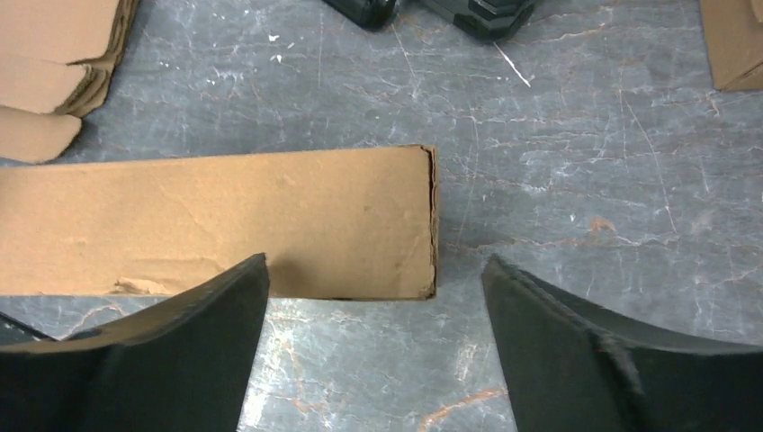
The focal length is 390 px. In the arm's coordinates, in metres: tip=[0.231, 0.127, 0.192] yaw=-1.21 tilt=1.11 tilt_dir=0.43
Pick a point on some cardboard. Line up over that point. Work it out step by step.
Cardboard: pixel (133, 229)
Where the gripper would land: (376, 261)
Gap right in the picture: about -0.105 m
Gap up in the picture: about 0.015 m
Picture right, in the arm's axes = (cos(yaw), sin(yaw)) = (cos(-1.21), sin(-1.21)) = (0.353, -0.936)
Picture up, in the arm's axes = (-sin(yaw), cos(yaw)) = (0.936, 0.353)
Move = gap right * picture right + gap up * picture up = -0.105 * (0.353, -0.936) + 0.015 * (0.936, 0.353) = (-0.023, 0.104) m
New position = tip + move = (0.231, 0.127) + (-0.023, 0.104) = (0.208, 0.231) m
Distance to move = sqrt((-0.023)^2 + 0.104^2) = 0.107 m
Already lined up (within 0.02 m)? 0.107 >= 0.02, so no
